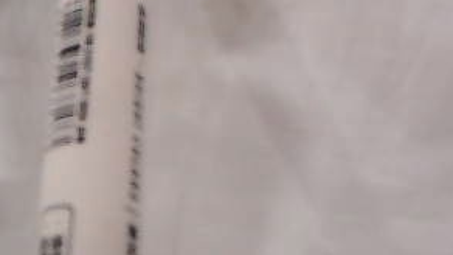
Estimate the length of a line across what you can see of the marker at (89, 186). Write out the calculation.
True span: about 1.4 cm
Endpoints: (41, 186), (140, 188)
Span in the image = sqrt((140 - 41)^2 + (188 - 186)^2) = 99 px
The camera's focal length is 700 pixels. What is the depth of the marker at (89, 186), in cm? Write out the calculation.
Distance from the camera = focal length * true span / span in the image = 700 * 1.4 / 99 = 9.9 cm
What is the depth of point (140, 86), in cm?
10.3
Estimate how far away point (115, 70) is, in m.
0.100
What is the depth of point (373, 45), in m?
0.160
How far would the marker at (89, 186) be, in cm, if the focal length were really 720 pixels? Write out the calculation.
Distance from the camera = focal length * true span / span in the image = 720 * 1.4 / 99 = 10.2 cm
